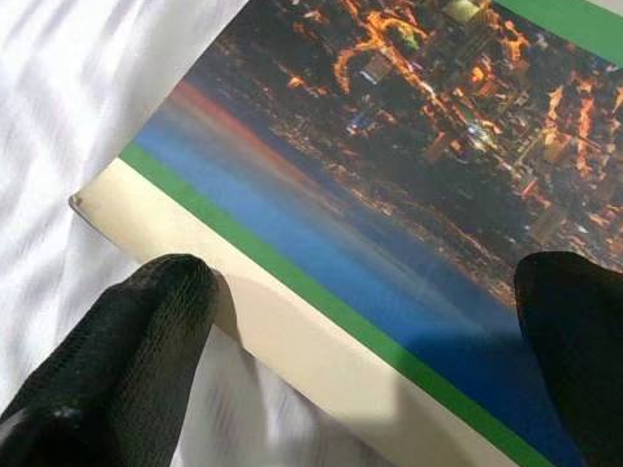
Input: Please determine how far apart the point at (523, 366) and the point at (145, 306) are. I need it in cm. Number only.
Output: 6.9
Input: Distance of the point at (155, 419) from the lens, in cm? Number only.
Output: 7.3
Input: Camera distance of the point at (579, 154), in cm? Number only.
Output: 11.0
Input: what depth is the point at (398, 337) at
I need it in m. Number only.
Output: 0.104
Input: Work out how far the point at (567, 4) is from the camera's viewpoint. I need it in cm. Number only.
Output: 12.6
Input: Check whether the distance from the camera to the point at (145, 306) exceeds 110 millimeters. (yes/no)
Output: no
